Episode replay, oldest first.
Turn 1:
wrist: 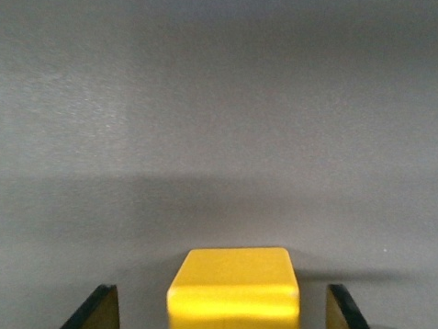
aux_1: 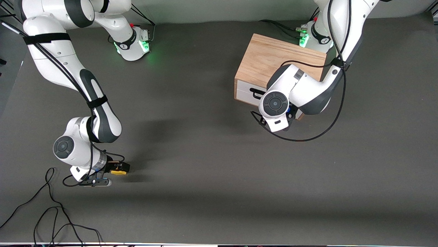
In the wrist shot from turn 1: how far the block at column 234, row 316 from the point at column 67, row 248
Around 100 millimetres
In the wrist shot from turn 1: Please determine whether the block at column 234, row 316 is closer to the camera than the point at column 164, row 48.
Yes
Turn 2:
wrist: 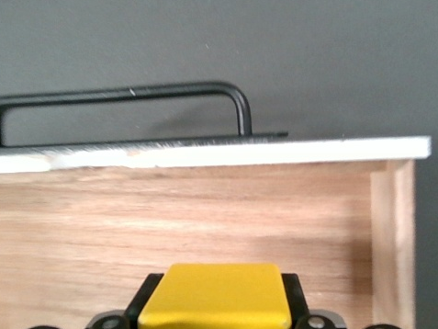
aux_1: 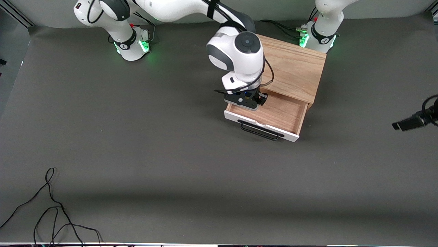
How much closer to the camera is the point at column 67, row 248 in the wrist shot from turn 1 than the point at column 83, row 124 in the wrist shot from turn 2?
181 millimetres
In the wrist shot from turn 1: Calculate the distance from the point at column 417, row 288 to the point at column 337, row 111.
Around 95 millimetres
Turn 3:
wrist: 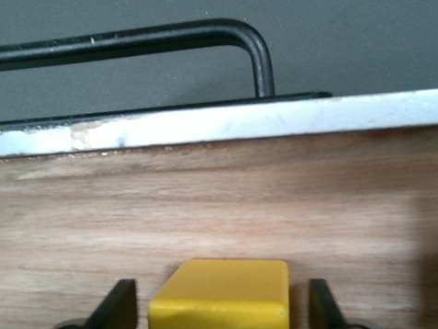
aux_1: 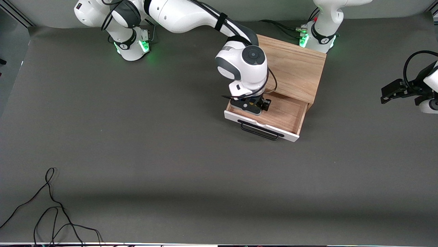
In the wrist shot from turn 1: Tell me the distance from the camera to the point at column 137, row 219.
Around 175 millimetres
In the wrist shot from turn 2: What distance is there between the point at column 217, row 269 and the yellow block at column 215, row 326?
Around 36 millimetres
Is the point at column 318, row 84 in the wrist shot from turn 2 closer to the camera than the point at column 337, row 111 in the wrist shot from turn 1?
No
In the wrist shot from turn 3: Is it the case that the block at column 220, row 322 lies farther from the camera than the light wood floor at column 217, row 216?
No
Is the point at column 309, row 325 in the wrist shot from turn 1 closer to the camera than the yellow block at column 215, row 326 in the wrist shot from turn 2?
No
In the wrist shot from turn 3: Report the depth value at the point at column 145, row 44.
Around 135 millimetres
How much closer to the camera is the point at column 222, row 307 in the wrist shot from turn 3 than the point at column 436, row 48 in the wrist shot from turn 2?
183 millimetres
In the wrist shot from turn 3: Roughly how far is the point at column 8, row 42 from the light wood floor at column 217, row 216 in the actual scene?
Around 252 millimetres
